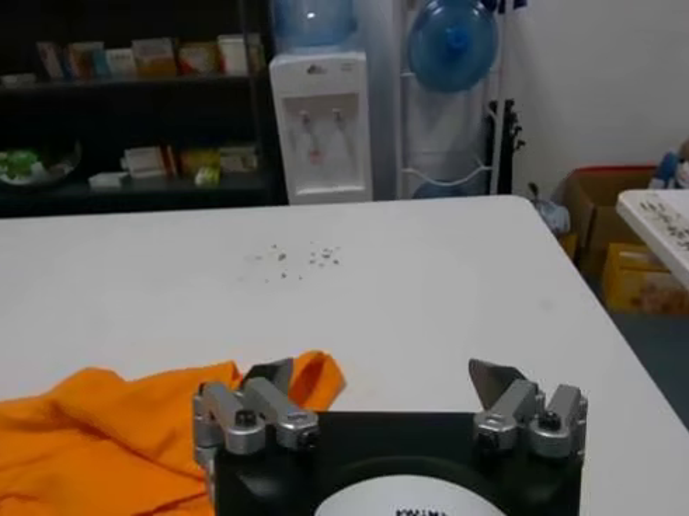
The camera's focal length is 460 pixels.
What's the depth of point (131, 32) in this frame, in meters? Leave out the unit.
1.717

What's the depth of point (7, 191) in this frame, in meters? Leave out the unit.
1.793

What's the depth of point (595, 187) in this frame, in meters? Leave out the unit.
1.844

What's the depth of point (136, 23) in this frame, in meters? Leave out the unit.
1.699

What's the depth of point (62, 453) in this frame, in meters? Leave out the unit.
0.344

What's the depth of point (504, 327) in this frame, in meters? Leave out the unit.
0.422

